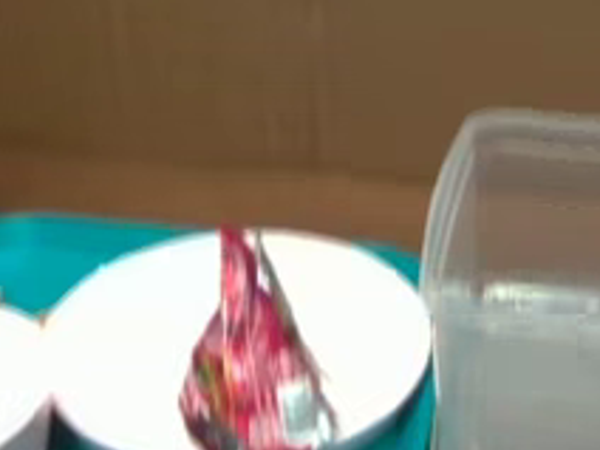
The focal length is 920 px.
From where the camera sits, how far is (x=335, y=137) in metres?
0.65

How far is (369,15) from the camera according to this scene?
59.8 cm

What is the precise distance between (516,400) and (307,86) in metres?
0.29

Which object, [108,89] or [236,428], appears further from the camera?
[108,89]

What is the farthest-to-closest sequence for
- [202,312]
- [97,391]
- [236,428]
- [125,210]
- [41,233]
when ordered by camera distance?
[125,210] > [41,233] > [202,312] > [97,391] > [236,428]

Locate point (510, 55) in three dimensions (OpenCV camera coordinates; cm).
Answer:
(13.8, -11.1, 58.7)

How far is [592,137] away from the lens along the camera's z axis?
1.456 feet

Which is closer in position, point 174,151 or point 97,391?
point 97,391

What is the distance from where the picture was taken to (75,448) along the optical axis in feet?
1.34

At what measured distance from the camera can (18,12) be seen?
2.173ft

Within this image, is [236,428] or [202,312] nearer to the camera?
[236,428]

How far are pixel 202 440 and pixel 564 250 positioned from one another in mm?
226

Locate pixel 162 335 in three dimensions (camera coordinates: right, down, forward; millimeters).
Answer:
(-68, 54, 472)

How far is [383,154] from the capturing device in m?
0.65

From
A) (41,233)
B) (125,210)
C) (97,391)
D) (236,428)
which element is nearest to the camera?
(236,428)

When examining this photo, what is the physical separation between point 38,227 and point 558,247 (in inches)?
12.13

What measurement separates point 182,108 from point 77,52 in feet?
0.28

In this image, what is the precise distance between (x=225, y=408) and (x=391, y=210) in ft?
0.84

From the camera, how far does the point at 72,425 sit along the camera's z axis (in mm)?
395

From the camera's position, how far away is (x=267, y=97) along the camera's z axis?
0.65 metres

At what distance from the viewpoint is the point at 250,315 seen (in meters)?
0.42

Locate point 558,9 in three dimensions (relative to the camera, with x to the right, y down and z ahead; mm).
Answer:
(164, -136, 564)
